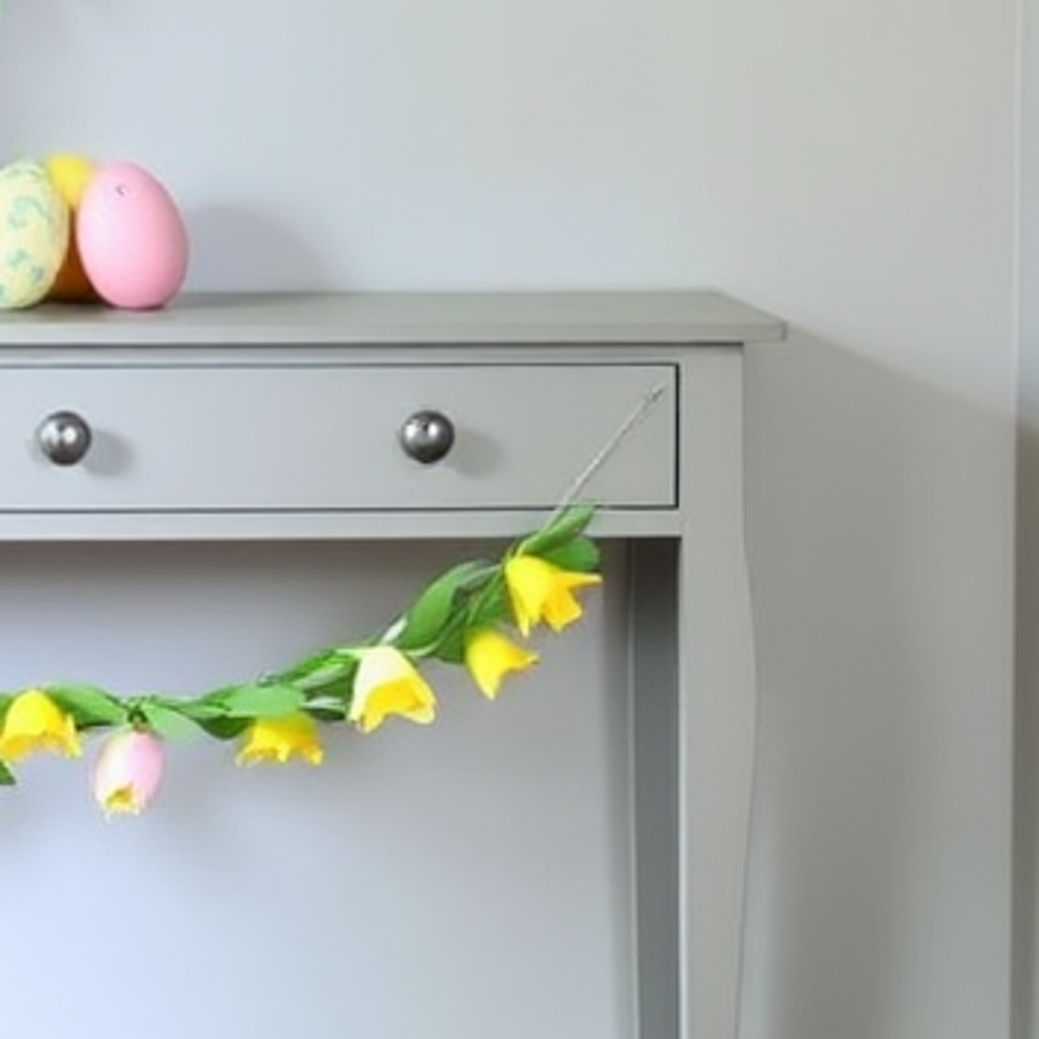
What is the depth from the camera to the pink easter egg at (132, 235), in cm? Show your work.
Edge pixels: (130, 162), (130, 311)
Real size parallel to the image plane ≈ 11.1 cm
Size in the image = 311 − 162 = 149 px
Focal length ≈ 4710 px
Depth = focal length × real size / size in the image = 4710 × 11.1 / 149 = 350.9 cm
